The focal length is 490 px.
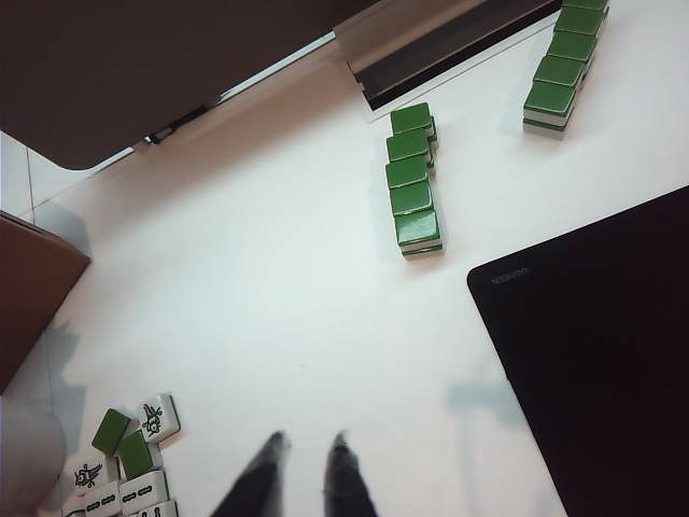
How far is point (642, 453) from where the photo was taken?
41.1 cm

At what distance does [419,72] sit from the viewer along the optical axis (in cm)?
62.7

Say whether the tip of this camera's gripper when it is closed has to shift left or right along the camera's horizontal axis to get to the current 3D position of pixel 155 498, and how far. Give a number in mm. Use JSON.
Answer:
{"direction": "left", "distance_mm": 196}

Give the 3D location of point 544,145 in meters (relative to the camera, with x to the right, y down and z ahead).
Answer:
(0.209, -0.125, 0.539)

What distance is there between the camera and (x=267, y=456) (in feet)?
1.67

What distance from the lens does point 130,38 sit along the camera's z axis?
56.6 centimetres

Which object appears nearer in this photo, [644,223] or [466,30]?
[644,223]

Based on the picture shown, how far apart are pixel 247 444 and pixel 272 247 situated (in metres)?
0.23

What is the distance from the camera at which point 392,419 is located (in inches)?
19.12

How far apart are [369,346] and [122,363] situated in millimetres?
318

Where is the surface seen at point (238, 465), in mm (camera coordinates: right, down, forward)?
(-121, 217, 516)

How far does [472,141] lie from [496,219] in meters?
0.10

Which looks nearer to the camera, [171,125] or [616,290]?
[616,290]

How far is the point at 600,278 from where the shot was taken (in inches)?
18.52

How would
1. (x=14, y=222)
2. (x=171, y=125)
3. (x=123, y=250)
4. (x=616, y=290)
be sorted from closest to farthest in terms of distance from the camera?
(x=616, y=290) → (x=14, y=222) → (x=123, y=250) → (x=171, y=125)

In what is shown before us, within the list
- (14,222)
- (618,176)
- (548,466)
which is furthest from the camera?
(14,222)

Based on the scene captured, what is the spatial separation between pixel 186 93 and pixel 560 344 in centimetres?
55.3

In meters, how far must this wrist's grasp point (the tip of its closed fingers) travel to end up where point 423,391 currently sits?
0.41

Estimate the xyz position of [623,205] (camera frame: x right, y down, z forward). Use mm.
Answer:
(270, -55, 491)

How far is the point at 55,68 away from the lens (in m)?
0.56

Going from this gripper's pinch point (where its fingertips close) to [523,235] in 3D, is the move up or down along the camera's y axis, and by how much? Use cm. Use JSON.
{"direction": "up", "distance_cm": 6.3}

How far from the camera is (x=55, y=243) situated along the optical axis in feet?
2.06

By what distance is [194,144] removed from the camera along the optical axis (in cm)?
70.3

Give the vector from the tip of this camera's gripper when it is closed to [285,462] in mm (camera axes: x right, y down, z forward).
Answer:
(-60, 170, 407)

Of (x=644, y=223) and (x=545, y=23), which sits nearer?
(x=644, y=223)

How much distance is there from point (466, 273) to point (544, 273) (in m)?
0.08

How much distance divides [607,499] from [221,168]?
574 mm
